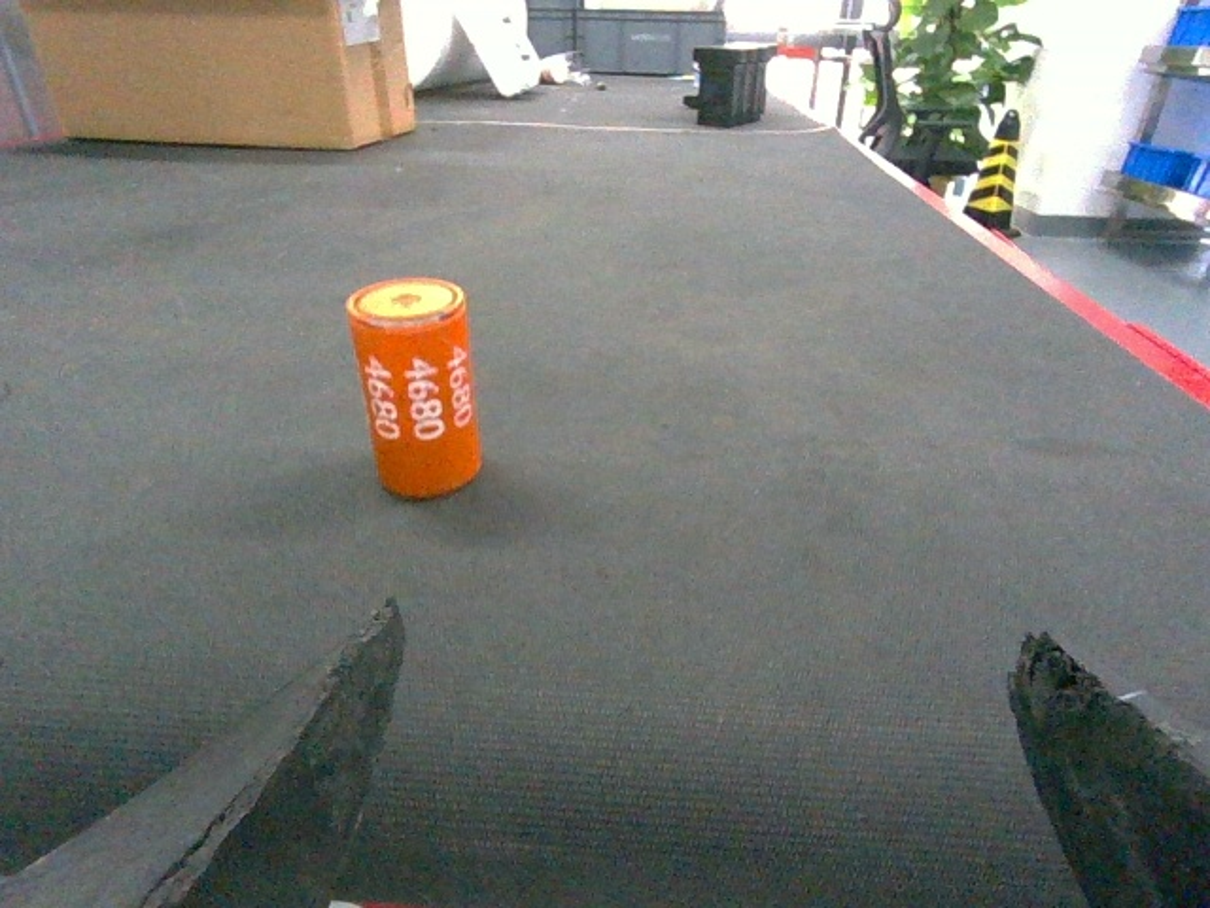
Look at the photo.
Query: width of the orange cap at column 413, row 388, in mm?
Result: 46 millimetres.
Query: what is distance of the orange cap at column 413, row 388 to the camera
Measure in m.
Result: 0.310 metres.
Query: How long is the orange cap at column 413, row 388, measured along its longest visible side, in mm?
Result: 95 millimetres.
